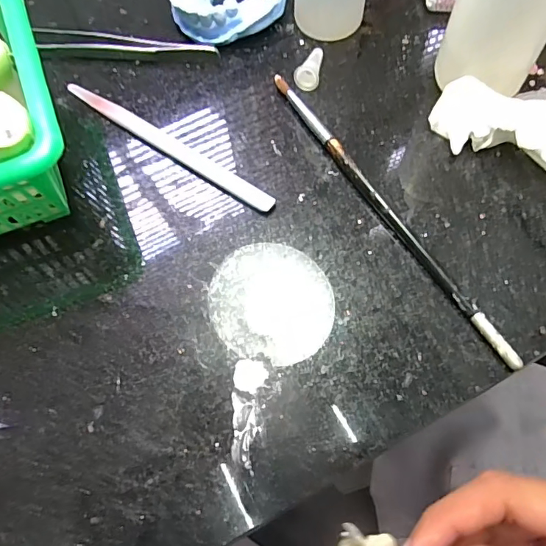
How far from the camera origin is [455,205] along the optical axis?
0.753ft

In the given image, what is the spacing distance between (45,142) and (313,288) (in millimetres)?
126

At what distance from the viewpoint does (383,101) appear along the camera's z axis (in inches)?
10.16

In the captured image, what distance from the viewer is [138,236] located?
23.0 cm

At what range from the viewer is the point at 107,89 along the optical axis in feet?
0.881

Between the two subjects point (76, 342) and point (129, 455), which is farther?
point (76, 342)

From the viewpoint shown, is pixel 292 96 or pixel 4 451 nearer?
pixel 4 451

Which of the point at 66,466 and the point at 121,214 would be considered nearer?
the point at 66,466

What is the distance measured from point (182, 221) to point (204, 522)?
137 millimetres

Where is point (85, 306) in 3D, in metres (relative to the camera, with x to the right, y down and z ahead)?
(-0.087, 0.016, 0.216)

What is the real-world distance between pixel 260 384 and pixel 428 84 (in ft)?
0.611

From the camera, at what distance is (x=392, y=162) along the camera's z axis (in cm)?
24.1

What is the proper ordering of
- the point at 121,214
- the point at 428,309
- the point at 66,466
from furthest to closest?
the point at 121,214 → the point at 428,309 → the point at 66,466

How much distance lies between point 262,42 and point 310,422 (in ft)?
0.712

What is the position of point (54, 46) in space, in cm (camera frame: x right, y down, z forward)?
(-12.7, -13.1, 28.1)

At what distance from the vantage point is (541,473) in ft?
1.149

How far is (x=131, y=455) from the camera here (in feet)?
0.617

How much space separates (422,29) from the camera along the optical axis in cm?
27.8

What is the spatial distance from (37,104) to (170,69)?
10.1cm

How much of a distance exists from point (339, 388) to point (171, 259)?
9.9 cm

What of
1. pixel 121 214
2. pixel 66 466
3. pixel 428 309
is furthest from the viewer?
pixel 121 214

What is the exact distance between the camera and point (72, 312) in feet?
0.706

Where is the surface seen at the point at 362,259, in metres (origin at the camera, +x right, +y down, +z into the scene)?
(0.043, -0.006, 0.221)
